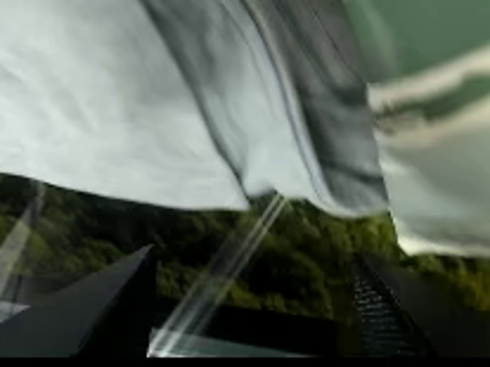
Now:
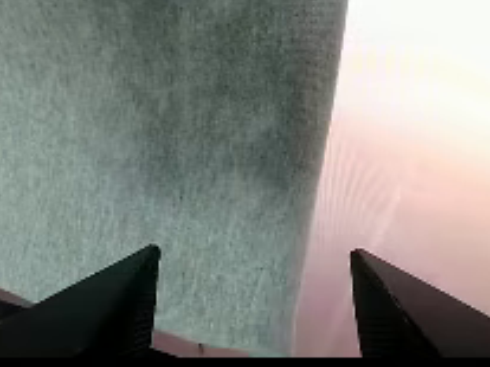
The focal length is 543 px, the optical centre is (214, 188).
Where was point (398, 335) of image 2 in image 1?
on the gripper
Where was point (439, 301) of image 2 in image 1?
on the gripper
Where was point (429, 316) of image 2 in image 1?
on the gripper
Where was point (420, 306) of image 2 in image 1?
on the gripper
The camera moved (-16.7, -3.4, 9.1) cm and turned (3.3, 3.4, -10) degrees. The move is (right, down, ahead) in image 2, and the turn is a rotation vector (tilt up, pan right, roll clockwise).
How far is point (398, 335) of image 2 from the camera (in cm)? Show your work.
Match in image 1: it moves with the camera, so can't triangulate
Depth by eye ≈ 13.1 cm
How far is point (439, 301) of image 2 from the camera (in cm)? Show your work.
Match in image 1: it moves with the camera, so can't triangulate
Depth by eye ≈ 13.1 cm
